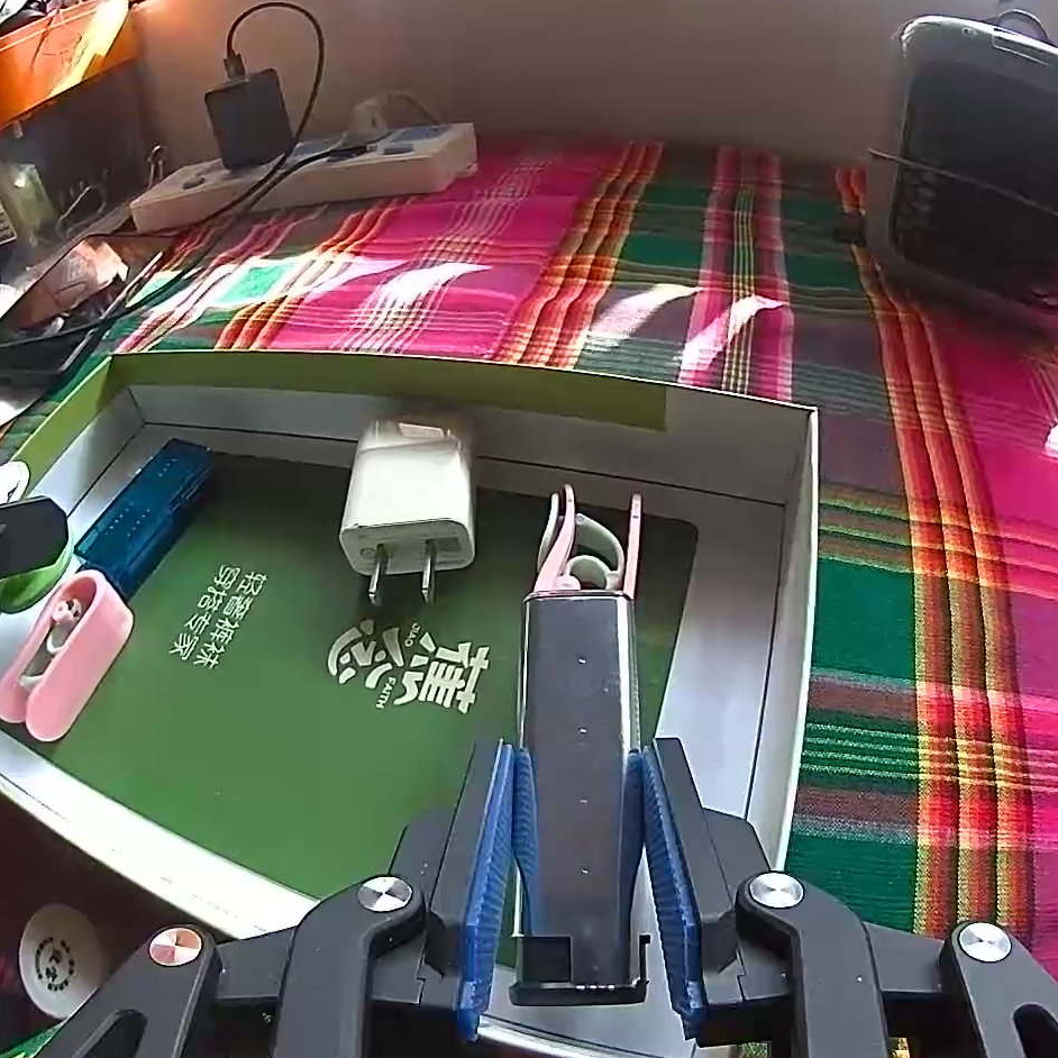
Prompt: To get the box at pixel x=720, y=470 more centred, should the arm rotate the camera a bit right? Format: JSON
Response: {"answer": "yes"}

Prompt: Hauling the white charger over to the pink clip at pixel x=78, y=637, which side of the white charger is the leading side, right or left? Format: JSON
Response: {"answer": "left"}

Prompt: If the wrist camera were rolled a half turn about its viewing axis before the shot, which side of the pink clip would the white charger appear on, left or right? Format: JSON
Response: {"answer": "left"}

